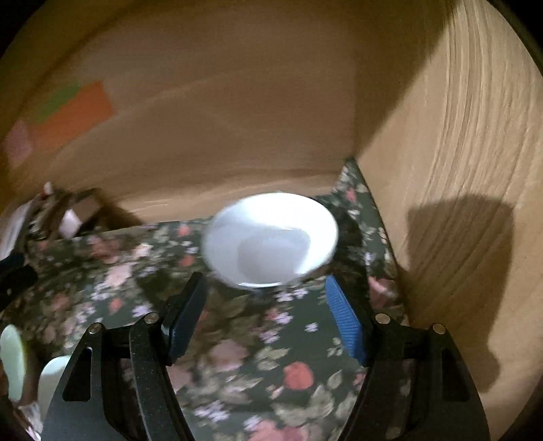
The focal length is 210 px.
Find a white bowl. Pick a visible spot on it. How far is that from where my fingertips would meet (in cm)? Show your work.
Where the fingertips would meet: pixel (267, 282), depth ≈ 12.9 cm
White bowl: pixel (268, 239), depth ≈ 27.3 cm
Ahead = object depth - fingertip depth = 27.3 - 12.9 = 14.4 cm
Right of the fingertips ≈ 0.3 cm
Down from the fingertips ≈ -1.7 cm
Straight-line distance = sqrt(ahead^2 + right^2 + down^2) = sqrt(14.4^2 + 0.3^2 + (-1.7)^2) = 14.5 cm
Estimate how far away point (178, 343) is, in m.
0.065
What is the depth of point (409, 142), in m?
0.133
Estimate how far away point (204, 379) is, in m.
0.155
